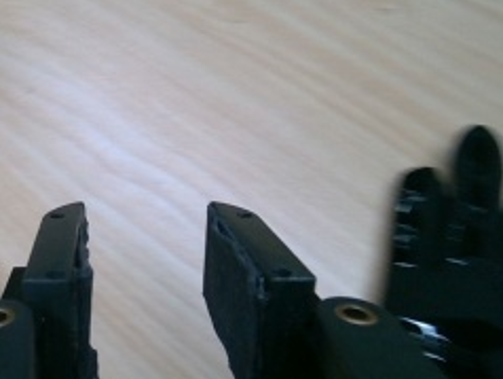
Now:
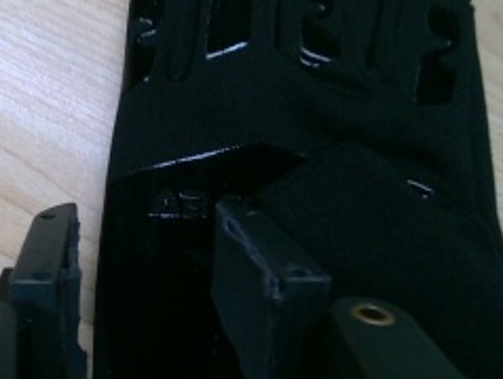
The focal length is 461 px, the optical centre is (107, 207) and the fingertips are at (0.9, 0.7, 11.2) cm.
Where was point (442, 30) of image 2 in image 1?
out of view
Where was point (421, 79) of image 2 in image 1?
out of view
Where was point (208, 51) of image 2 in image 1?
[454, 258]
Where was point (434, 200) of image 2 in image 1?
out of view
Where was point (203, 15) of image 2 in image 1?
[448, 234]
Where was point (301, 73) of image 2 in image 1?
out of view
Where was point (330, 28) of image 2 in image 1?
out of view
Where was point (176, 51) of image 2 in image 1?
[427, 252]
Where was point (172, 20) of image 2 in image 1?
[423, 231]
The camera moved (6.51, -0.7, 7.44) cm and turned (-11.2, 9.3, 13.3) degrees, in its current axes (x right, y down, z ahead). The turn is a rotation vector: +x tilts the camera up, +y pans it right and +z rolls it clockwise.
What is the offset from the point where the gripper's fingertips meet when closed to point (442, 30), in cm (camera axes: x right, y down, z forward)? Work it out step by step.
Same point in image 1: out of view, so can't triangulate
Estimated depth ≈ 11.8 cm
Right of the camera = (x − centre x) × depth ÷ focal length = (442 − 107) × 11.8 ÷ 461 = 8.6 cm
Down from the camera = (y − centre y) × depth ÷ focal length = (30 − 207) × 11.8 ÷ 461 = -4.5 cm
Offset = (right, down, depth) − fingertips = (8.6, -4.5, 11.8) − (0.9, 0.7, 11.2) = (7.7, -5.2, 0.6) cm
If I closed now, would that point be between the fingertips? no
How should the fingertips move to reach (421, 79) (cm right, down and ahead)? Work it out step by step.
Same point in image 1: out of view, so can't triangulate
Estimated depth ≈ 11.1 cm
Right of the camera = (x − centre x) × depth ÷ focal length = (421 − 107) × 11.1 ÷ 461 = 7.6 cm
Down from the camera = (y − centre y) × depth ÷ focal length = (79 − 207) × 11.1 ÷ 461 = -3.1 cm
Offset = (right, down, depth) − fingertips = (7.6, -3.1, 11.1) − (0.9, 0.7, 11.2) = (6.7, -3.8, -0.1) cm
If I closed now, would that point be between the fingertips? no
